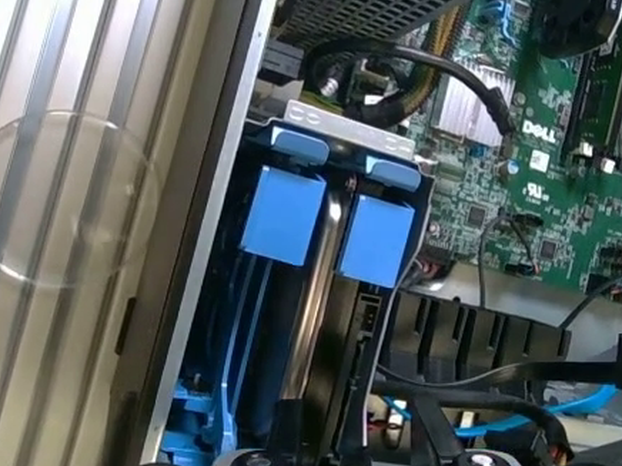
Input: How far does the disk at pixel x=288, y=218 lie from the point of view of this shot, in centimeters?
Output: 17.1 cm
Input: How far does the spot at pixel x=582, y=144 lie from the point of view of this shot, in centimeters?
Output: 34.8 cm
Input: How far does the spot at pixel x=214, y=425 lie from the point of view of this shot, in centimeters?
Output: 19.3 cm
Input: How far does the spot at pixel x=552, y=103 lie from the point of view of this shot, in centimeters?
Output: 36.1 cm
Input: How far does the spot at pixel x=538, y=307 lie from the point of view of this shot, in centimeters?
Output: 38.8 cm
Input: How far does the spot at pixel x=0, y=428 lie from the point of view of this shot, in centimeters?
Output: 30.4 cm
